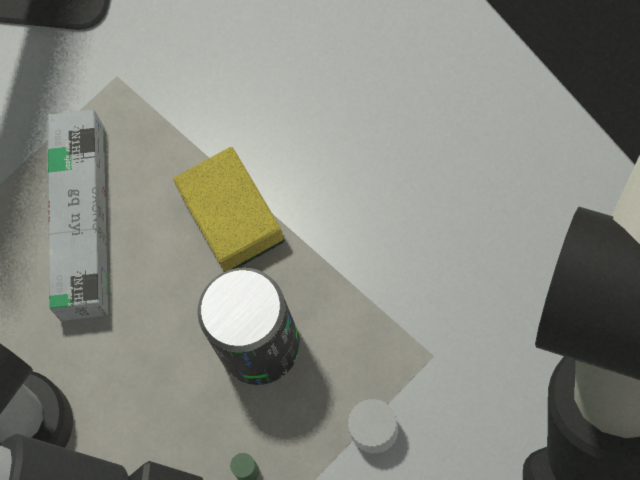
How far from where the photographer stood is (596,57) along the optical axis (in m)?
2.260

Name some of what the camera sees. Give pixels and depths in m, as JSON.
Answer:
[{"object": "cap", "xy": [373, 426], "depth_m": 1.220}, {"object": "box", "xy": [77, 216], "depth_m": 1.314}]

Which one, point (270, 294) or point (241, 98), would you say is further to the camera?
point (241, 98)

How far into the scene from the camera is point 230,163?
1.320 m

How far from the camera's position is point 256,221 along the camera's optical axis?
1.296 m

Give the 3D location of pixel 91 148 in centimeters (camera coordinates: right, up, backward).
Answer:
(-21.5, 8.6, -133.8)

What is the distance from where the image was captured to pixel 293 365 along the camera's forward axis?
1.273 m

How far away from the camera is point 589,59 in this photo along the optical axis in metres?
2.260

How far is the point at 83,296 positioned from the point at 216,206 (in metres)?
0.145

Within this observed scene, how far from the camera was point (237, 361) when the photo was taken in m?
1.205

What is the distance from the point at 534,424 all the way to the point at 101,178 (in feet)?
1.525

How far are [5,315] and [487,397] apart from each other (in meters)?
0.452

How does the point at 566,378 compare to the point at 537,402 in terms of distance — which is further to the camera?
the point at 537,402

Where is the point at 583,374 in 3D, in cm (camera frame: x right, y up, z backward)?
(11.8, -6.0, -63.9)

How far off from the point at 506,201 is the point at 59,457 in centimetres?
59.7

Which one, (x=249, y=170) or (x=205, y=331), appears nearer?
(x=205, y=331)

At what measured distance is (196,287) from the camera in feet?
4.315

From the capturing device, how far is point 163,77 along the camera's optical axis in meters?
1.401
